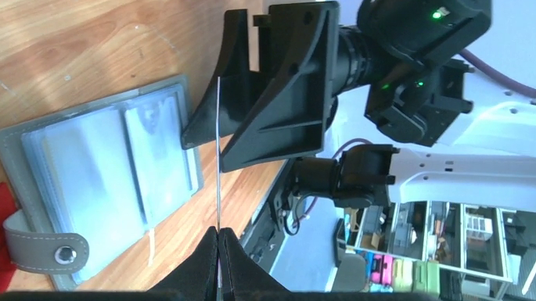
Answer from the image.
Before I do anything, I need to know how wide the card holder located at x=53, y=251 is. Use cm. Number only.
=> 9.8
